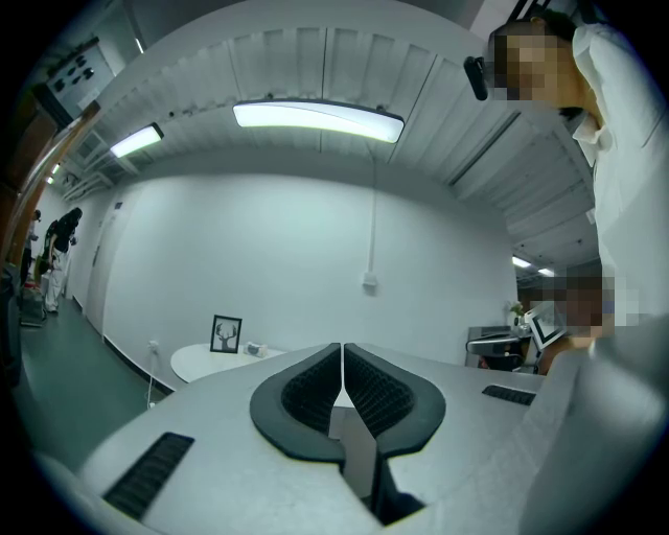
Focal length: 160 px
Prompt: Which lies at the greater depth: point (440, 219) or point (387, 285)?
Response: Point (440, 219) sits farther back.

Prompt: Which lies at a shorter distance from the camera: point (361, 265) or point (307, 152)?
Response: It looks like point (361, 265) is nearer.

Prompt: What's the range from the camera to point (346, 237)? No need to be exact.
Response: 48 inches or so.

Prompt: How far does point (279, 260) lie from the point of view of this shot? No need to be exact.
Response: Its depth is about 44 inches.

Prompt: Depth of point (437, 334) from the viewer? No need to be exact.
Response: Maybe 43 inches.

